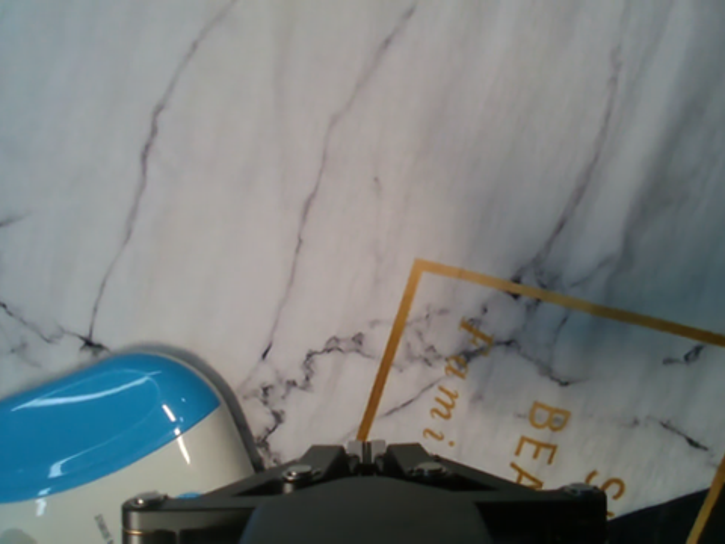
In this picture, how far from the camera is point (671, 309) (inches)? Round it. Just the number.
12

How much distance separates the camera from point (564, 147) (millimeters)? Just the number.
309

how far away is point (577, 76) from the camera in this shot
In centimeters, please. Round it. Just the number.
30

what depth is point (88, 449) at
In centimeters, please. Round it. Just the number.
34

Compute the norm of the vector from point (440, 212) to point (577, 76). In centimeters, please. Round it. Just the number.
9

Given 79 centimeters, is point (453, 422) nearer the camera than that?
Yep.

